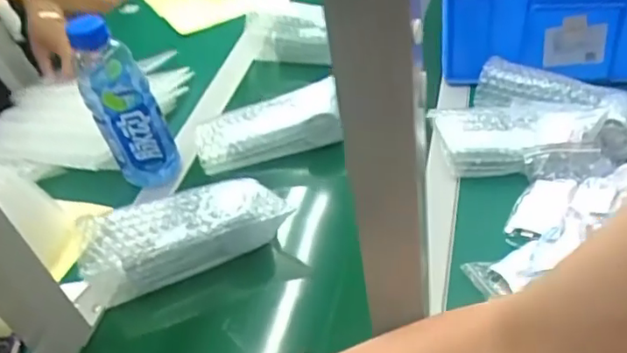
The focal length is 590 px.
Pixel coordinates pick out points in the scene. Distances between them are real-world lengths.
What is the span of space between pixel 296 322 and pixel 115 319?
192 mm

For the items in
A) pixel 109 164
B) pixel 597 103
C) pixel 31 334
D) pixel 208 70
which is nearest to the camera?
pixel 31 334

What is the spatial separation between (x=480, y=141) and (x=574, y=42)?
0.722 feet

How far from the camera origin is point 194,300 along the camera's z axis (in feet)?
2.18

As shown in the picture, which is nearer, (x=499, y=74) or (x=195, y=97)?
(x=499, y=74)

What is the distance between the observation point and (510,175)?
0.67m

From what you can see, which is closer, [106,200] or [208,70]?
[106,200]

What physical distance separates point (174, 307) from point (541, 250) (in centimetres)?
39.3

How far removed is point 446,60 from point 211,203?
1.383ft

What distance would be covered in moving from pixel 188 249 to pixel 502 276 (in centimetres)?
31.8

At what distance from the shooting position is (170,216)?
24.06 inches

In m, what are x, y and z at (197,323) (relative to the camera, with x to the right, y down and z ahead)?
(-0.127, 0.164, 0.670)

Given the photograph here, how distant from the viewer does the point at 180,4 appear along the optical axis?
1.14 meters

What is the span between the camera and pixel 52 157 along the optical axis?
2.454 ft

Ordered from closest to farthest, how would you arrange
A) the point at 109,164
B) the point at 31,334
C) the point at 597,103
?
the point at 31,334 → the point at 597,103 → the point at 109,164

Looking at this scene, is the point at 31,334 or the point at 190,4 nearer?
the point at 31,334

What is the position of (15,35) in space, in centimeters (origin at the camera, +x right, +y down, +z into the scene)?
(-45.2, -21.5, 96.3)

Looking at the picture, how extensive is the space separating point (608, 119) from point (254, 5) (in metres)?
0.68

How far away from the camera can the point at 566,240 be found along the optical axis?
552 mm

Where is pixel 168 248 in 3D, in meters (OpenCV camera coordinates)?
(-0.144, 0.073, 0.608)

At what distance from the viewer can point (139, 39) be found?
105.9 cm

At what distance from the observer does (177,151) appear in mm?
751

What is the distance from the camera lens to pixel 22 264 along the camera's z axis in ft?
1.73
